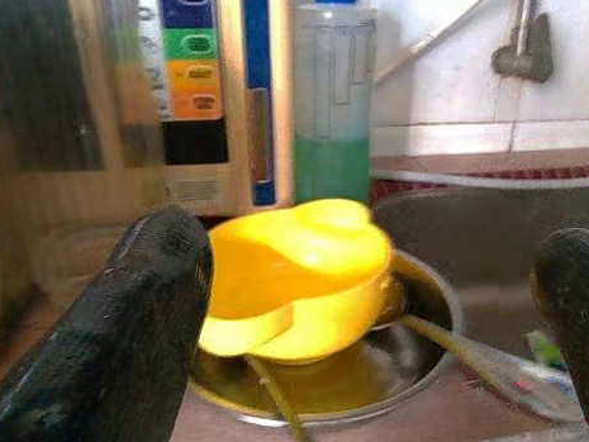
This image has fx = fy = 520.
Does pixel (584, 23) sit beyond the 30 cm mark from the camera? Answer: Yes.
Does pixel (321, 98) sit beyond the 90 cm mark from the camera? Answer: No.
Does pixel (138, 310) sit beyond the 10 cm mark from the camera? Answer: No.
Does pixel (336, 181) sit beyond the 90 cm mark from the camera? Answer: No.
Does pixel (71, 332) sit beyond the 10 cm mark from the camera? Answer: No.
